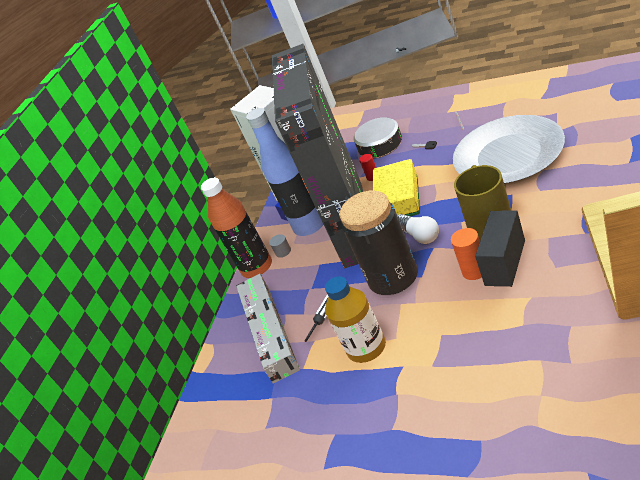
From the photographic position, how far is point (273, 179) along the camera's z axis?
4.044ft

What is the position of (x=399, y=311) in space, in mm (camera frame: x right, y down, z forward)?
(113, 101, 1094)

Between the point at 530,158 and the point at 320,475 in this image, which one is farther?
the point at 530,158

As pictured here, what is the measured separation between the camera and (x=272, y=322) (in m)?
1.12

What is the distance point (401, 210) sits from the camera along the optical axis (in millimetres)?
1234

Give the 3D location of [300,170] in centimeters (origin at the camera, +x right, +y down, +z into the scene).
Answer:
(-2.7, -9.8, 108.6)

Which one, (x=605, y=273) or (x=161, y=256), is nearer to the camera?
(x=605, y=273)

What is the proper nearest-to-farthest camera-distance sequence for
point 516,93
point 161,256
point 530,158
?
point 530,158 → point 516,93 → point 161,256

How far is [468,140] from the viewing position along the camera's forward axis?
1.32 meters

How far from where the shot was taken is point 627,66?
4.374ft

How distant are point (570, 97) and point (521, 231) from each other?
36.1 centimetres

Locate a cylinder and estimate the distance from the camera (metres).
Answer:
[367, 166], 1.331 metres

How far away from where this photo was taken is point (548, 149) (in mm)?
1226

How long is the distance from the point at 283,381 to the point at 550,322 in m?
0.37

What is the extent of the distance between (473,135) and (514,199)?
0.604 feet

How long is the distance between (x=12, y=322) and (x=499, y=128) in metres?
0.86

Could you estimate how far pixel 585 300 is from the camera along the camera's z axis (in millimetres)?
991

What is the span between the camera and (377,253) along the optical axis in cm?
106.6
